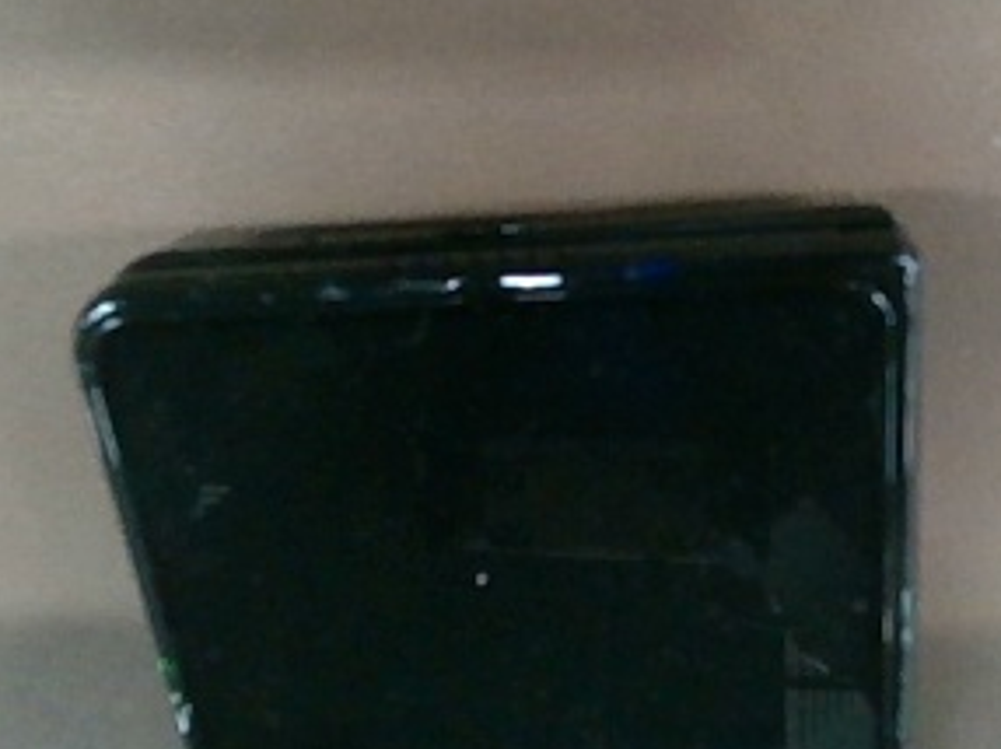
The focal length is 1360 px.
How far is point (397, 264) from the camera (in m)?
0.12
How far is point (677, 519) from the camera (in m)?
0.12
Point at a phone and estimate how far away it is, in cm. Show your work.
Pixel: (512, 512)
Endpoints: (169, 682), (904, 682)
Span in the image = 904 − 169 = 735 px
True span ≈ 7.1 cm
Distance from the camera = focal length × true span ÷ span in the image = 1360 × 7.1 ÷ 735 = 13.1 cm
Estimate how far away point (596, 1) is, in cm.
11.3
